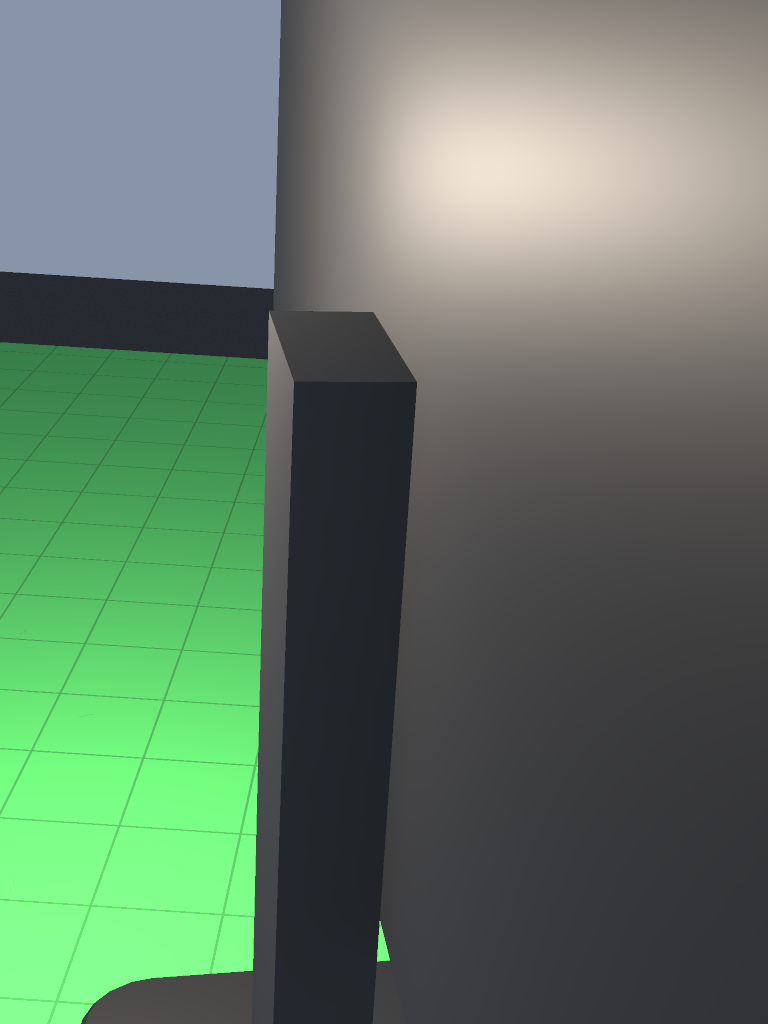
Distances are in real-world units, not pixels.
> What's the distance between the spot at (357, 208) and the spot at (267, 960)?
Roughly 0.196 m.
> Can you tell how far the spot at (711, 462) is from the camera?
Roughly 0.135 m.
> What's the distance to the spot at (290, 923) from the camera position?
Roughly 0.320 m.
